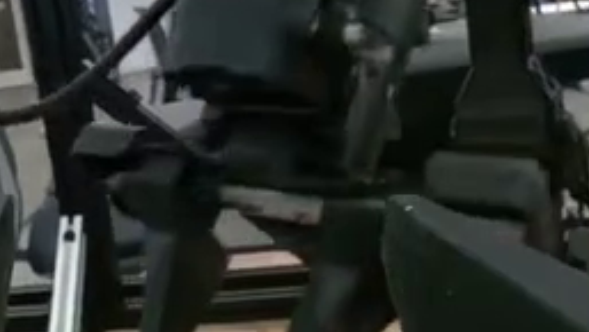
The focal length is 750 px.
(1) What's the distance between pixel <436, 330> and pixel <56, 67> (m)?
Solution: As the crow flies, pixel <436, 330> to pixel <56, 67> is 0.550 m.
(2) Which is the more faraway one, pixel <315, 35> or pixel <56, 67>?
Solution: Of pixel <315, 35> and pixel <56, 67>, the one farther from the camera is pixel <56, 67>.
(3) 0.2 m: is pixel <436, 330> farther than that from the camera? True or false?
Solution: false
